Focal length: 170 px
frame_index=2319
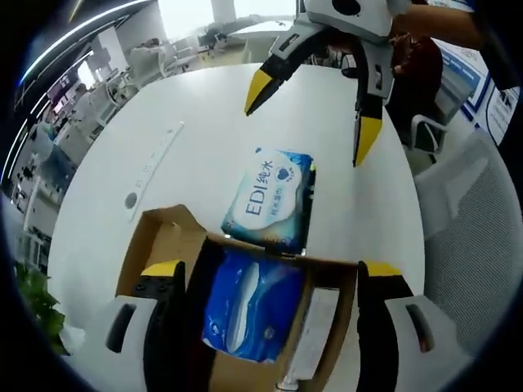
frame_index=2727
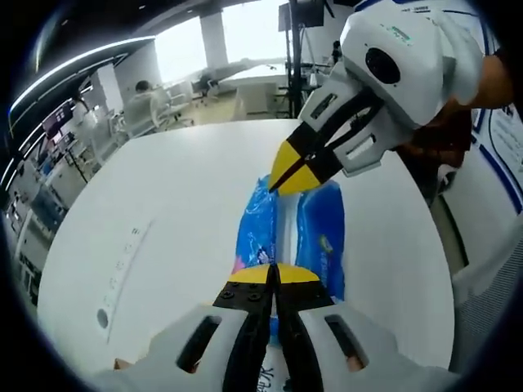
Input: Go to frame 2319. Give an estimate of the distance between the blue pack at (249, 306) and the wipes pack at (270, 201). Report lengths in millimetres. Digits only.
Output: 122
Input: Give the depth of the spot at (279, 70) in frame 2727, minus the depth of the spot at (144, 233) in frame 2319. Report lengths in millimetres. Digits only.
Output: 1674
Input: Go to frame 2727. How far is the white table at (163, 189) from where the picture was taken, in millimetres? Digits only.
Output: 357
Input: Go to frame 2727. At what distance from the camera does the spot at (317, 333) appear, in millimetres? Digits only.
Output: 42
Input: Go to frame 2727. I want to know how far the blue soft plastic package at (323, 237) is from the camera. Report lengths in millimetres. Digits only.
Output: 139
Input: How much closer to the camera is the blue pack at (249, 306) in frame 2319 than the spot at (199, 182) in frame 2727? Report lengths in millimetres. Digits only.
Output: 211
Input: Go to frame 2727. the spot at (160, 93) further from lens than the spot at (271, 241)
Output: yes
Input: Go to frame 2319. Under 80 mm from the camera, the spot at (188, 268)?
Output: no
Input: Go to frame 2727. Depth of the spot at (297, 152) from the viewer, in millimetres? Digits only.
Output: 135
